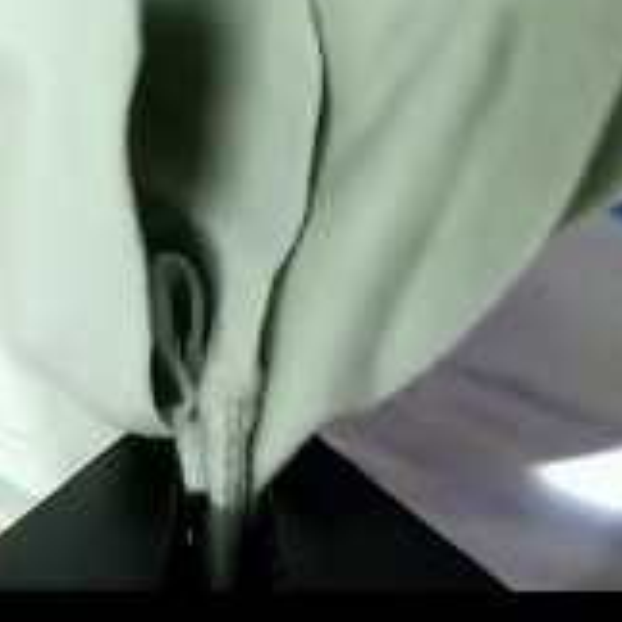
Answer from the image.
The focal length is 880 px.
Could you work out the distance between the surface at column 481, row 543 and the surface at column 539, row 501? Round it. 0.02 meters
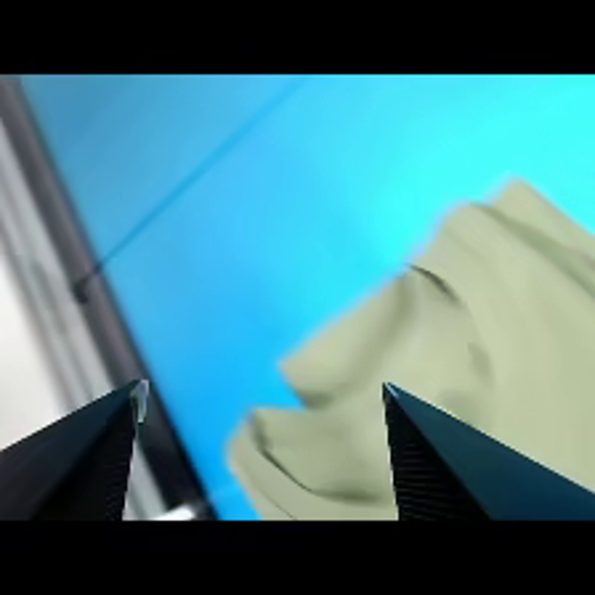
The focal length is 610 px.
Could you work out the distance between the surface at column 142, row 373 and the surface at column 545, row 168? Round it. 0.31 meters
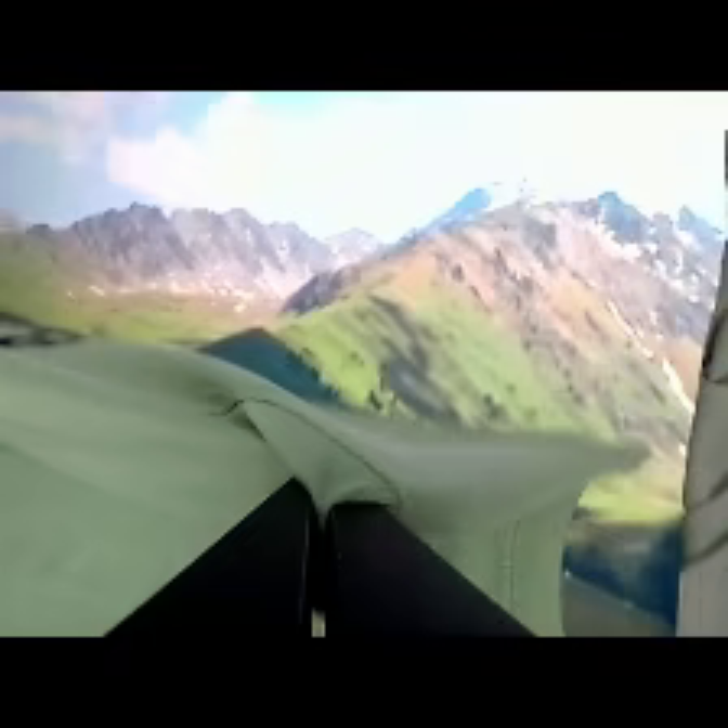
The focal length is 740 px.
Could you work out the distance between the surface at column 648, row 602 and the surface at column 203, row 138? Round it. 0.33 meters
